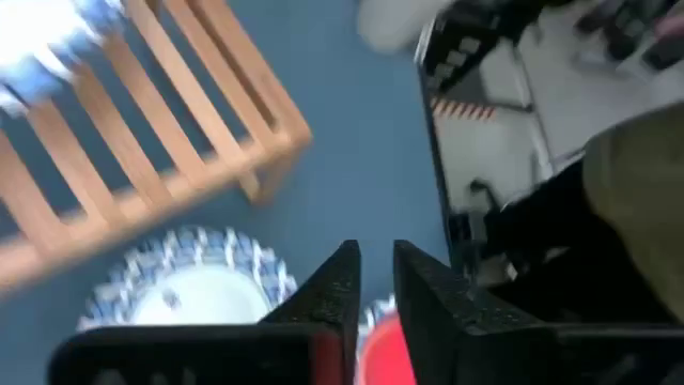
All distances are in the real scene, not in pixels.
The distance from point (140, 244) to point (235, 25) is 23.1 cm.
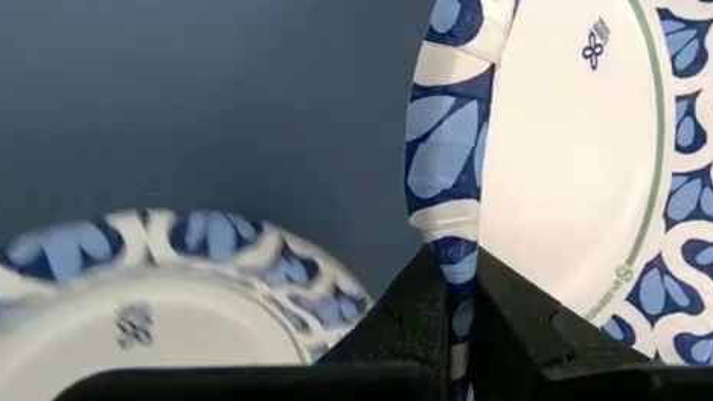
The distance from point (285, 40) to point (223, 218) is 8.0 cm.
